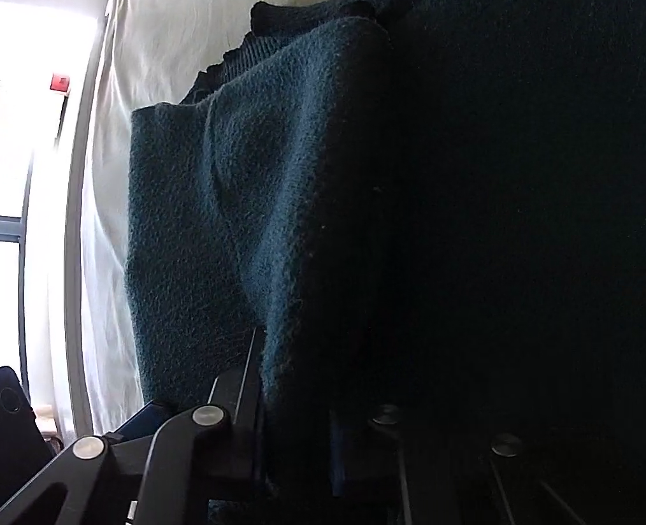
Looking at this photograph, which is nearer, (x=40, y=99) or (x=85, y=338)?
(x=85, y=338)

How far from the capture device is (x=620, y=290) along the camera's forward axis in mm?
81

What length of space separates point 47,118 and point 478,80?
2.53m

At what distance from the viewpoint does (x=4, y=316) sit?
1723 mm

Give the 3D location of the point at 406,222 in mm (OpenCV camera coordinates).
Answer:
(26, -12, 122)

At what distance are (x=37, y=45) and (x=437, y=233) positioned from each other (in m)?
2.19

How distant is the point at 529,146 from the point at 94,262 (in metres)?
0.54

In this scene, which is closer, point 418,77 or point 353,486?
point 353,486

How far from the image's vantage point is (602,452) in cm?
8.0

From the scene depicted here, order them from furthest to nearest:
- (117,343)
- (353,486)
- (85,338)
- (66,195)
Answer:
(66,195) > (85,338) > (117,343) > (353,486)

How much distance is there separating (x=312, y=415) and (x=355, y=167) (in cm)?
6.7

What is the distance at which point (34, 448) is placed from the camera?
183mm

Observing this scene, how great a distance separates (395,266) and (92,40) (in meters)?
1.83

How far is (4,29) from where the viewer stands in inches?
45.46

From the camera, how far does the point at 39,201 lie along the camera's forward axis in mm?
1813

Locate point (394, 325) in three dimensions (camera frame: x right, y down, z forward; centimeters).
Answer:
(2.3, 2.0, 12.5)

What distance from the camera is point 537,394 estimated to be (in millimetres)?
96

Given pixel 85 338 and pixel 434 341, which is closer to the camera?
pixel 434 341

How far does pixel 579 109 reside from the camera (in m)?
0.08

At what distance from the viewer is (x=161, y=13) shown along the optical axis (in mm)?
367

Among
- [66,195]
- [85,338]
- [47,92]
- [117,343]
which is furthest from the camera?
[47,92]

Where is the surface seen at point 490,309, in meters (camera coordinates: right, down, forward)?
(0.048, 0.014, 0.106)

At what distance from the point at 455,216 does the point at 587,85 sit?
0.06 m
